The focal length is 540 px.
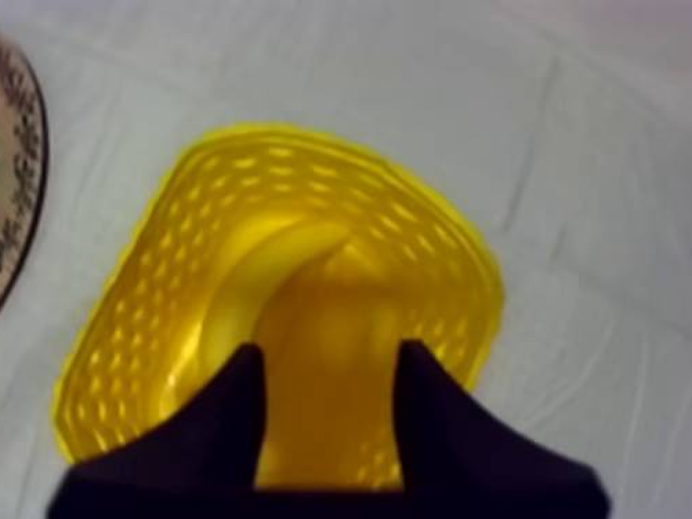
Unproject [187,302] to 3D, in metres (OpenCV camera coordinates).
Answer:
(-0.098, 0.027, 0.321)

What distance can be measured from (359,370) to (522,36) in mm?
308

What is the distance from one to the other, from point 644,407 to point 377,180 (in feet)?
0.96

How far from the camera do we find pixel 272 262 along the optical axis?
345 millimetres

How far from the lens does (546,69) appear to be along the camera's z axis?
41.3 cm

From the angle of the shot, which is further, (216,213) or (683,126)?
(683,126)

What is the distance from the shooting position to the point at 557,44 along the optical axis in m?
0.42

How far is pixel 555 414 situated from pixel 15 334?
0.39 metres

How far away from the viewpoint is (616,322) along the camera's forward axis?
1.260ft

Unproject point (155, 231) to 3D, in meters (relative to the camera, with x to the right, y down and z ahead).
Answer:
(-0.095, -0.014, 0.256)

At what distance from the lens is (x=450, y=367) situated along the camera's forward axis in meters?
0.28

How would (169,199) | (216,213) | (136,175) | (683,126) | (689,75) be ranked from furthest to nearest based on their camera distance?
(683,126) > (689,75) > (136,175) > (216,213) > (169,199)

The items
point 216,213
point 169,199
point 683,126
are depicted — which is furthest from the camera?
point 683,126

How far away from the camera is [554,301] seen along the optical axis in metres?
0.38

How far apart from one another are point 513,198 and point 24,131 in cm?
36.3

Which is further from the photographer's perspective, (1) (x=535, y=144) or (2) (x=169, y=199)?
(1) (x=535, y=144)

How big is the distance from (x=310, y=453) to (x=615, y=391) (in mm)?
239

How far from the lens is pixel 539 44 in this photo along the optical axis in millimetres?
416

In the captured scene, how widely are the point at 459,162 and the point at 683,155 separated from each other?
23.6cm

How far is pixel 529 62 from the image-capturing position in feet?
1.35

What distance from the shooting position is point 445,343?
29.7 cm

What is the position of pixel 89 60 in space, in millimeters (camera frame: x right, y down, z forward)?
(-195, -151, 354)

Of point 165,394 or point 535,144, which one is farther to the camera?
point 535,144
